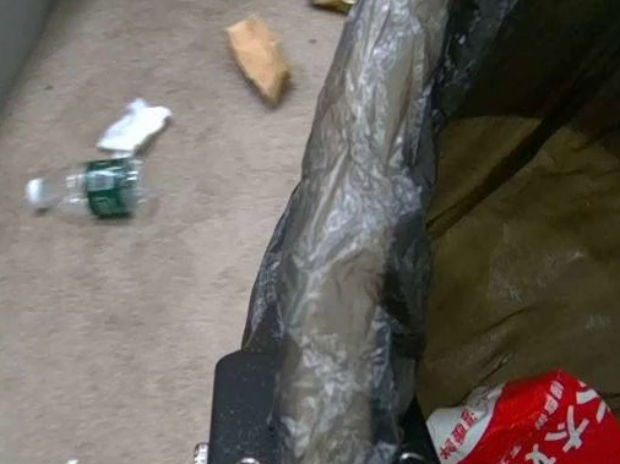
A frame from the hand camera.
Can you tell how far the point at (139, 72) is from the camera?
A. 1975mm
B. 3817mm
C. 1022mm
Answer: C.
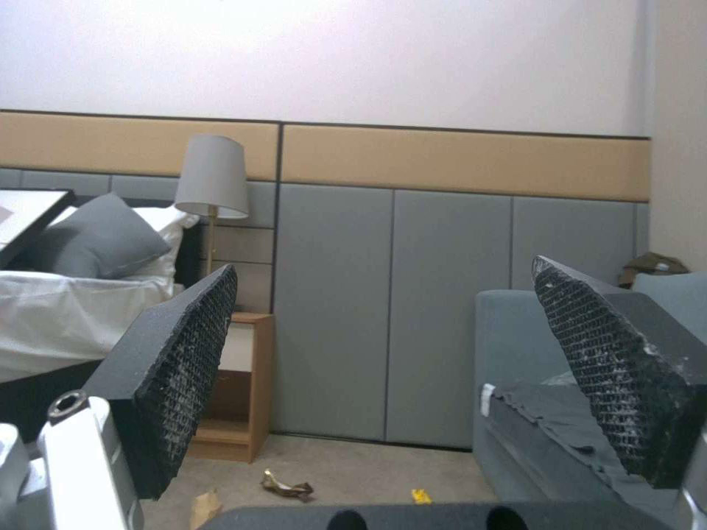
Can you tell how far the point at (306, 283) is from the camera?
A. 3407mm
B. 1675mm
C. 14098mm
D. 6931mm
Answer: B.
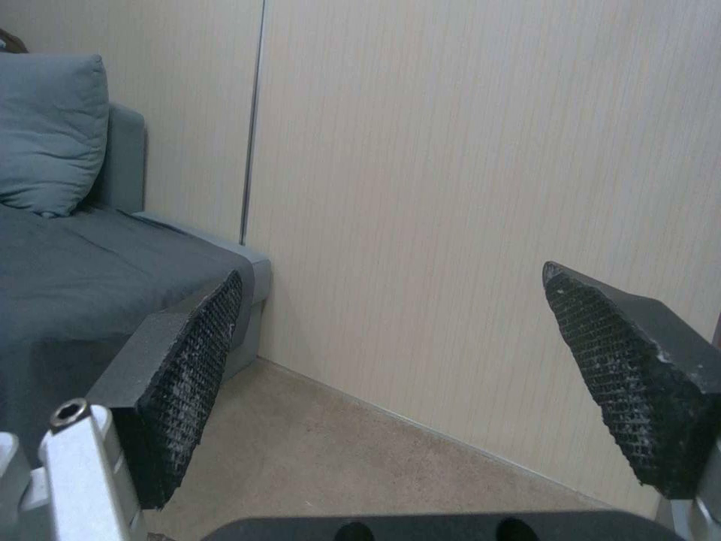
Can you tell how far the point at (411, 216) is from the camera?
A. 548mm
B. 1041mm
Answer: B.
